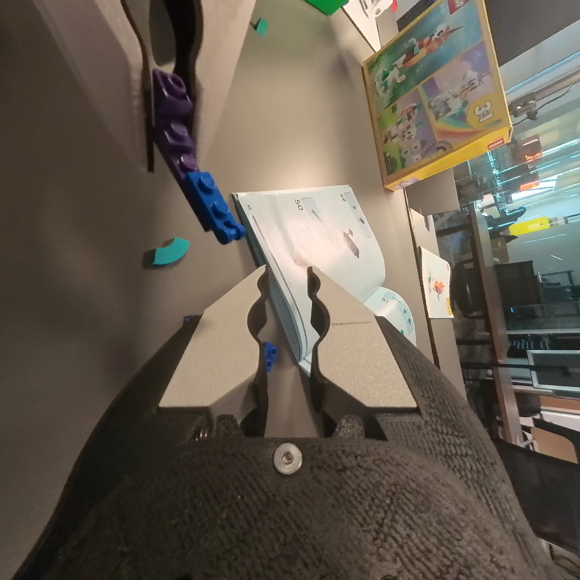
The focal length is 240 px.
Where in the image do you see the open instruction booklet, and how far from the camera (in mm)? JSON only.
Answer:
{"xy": [314, 251], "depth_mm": 202}

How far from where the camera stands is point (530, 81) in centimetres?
345.2

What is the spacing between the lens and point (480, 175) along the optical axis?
4.770 metres

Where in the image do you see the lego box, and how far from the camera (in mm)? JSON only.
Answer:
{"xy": [433, 94], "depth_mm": 310}

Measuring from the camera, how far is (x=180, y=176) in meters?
0.071

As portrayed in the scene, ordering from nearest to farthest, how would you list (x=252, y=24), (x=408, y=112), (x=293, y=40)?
(x=252, y=24) → (x=293, y=40) → (x=408, y=112)

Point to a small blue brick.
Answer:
[270,357]

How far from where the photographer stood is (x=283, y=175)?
0.202 meters

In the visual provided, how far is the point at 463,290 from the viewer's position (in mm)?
2417

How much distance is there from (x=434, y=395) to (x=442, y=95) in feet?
1.280

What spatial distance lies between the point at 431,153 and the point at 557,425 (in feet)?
8.264

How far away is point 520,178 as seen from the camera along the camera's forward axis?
4.590 meters

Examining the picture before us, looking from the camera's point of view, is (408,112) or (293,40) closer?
(293,40)

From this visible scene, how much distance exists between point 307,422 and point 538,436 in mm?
2689

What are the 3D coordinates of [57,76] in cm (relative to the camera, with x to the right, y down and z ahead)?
(-10.0, -9.2, 10.5)

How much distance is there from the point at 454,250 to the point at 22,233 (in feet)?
18.187

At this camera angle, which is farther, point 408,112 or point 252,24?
point 408,112

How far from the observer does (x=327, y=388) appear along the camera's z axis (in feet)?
0.230

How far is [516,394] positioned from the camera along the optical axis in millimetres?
3722

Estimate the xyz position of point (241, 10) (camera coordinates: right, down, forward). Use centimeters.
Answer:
(-1.5, -8.4, 7.3)

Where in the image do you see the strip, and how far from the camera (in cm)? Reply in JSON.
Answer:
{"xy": [188, 163], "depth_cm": 7.2}
